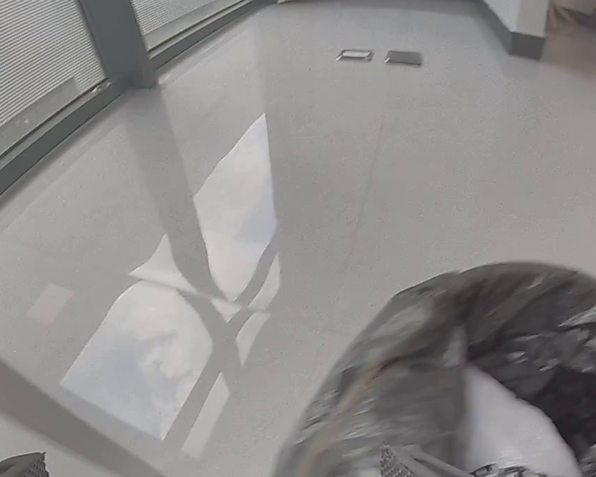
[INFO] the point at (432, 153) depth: 30.0 in
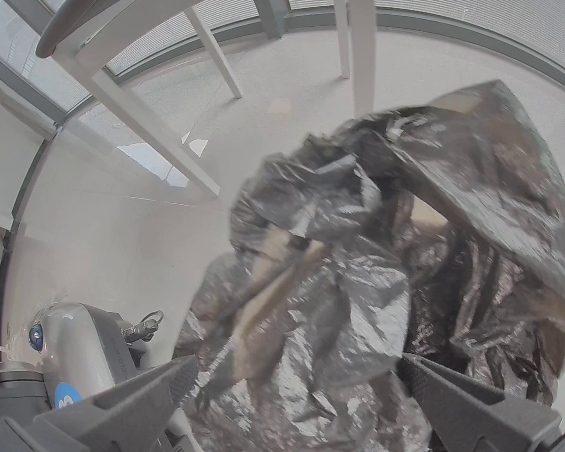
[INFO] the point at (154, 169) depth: 24.5 in
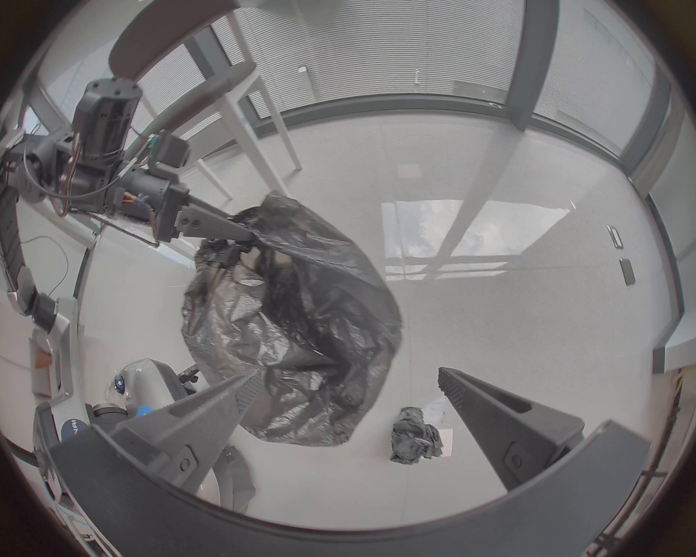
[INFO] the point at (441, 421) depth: 13.0 in
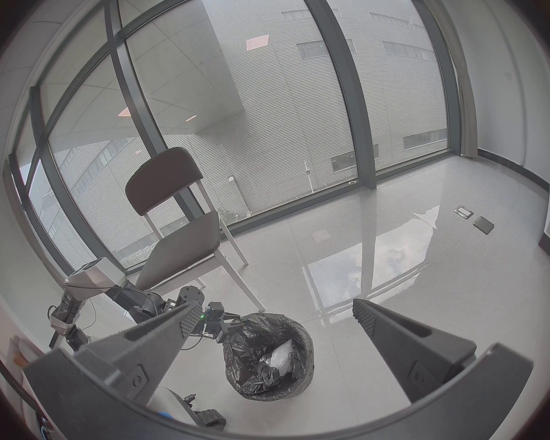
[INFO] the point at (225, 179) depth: 47.5 in
